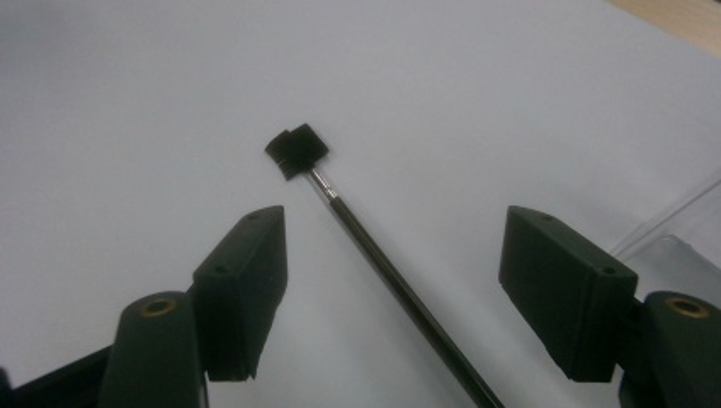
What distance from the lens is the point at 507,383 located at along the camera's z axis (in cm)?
12.2

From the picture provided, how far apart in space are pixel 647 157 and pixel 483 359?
0.396ft

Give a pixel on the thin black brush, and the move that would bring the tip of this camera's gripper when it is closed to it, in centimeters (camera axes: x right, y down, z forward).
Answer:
(374, 255), offset (-0.3, 1.4, 3.6)

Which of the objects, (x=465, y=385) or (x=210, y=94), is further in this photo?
(x=210, y=94)

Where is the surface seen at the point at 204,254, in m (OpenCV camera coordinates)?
(-0.064, 0.021, 0.153)

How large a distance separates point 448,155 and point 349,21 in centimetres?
12.4

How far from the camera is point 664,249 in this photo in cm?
14.0

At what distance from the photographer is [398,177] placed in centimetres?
16.7

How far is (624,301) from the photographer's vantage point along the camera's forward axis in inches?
2.62

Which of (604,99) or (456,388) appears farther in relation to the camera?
(604,99)

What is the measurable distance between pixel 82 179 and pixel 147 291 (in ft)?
0.25

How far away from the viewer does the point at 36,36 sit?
0.25 m

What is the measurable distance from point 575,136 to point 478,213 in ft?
0.21

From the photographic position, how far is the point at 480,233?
0.15m

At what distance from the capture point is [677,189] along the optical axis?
15.6 centimetres

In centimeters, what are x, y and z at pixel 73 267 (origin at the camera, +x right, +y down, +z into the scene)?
(-11.9, 2.7, 15.3)

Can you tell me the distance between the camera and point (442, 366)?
12.6 centimetres

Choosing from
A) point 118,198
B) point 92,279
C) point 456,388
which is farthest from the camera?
point 118,198
